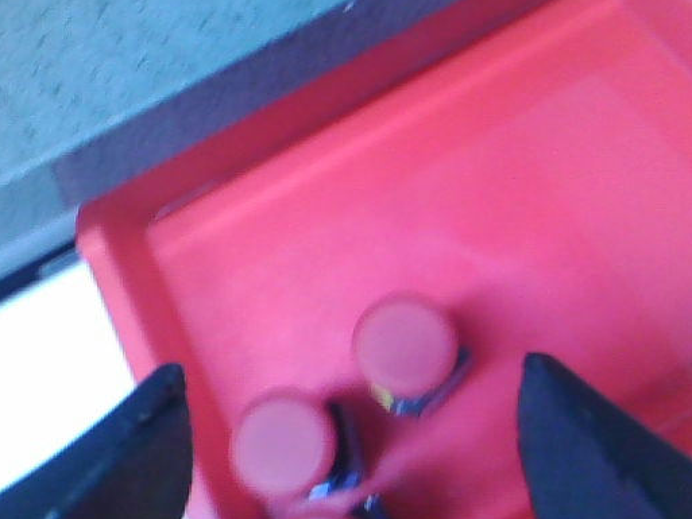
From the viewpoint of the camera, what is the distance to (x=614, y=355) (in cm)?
29.4

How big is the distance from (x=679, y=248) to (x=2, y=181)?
0.964 feet

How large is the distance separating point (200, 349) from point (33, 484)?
0.850 feet

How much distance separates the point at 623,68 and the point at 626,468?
303mm

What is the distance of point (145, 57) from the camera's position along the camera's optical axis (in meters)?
0.28

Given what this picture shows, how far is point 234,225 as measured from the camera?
0.35 m

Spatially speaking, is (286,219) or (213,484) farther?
(286,219)

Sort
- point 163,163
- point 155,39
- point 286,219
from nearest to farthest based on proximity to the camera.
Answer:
point 155,39
point 163,163
point 286,219

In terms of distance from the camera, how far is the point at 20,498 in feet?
0.25

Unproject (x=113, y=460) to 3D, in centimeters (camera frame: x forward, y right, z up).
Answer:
(8.3, -2.8, -2.4)

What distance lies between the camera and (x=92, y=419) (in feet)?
1.10

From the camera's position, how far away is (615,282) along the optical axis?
0.995ft

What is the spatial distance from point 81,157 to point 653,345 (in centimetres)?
25.7

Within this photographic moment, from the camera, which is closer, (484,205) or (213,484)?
(213,484)

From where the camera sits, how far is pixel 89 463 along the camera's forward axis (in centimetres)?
8.2

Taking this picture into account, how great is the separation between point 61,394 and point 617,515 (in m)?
0.32

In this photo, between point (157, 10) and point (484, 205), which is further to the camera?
point (484, 205)

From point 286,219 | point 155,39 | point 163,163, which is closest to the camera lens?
point 155,39

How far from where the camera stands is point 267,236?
0.35 m

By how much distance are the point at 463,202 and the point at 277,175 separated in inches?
3.94

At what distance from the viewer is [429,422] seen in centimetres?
30.1

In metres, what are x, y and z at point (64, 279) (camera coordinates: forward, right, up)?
(0.362, -0.152, -0.011)

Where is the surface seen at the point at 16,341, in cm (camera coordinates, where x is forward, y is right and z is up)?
(35.6, -17.3, -4.3)
